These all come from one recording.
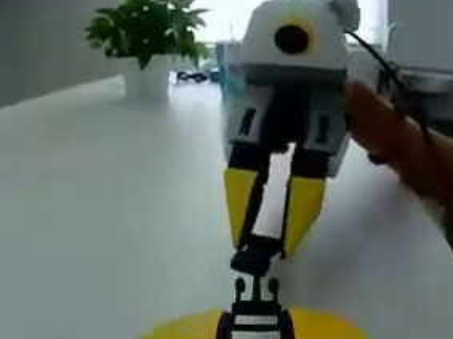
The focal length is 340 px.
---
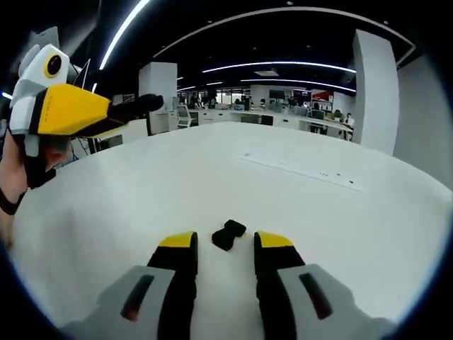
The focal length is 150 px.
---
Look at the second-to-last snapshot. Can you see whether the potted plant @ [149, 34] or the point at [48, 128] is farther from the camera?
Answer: the potted plant @ [149, 34]
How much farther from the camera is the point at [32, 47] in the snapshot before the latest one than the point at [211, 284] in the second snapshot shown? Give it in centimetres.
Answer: 253.7 centimetres
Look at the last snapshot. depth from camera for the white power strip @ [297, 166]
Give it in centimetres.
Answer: 29.0 centimetres
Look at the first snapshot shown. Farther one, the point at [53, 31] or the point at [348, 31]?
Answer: the point at [53, 31]
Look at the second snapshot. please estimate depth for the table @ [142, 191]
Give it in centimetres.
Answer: 20.1 centimetres
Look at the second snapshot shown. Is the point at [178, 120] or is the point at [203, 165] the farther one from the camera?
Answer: the point at [178, 120]
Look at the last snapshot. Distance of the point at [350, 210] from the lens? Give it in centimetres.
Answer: 14.5 centimetres
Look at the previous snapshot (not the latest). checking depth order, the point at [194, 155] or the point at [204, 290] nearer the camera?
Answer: the point at [204, 290]
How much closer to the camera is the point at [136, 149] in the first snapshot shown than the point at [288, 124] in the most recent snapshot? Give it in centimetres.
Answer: 146.9 centimetres
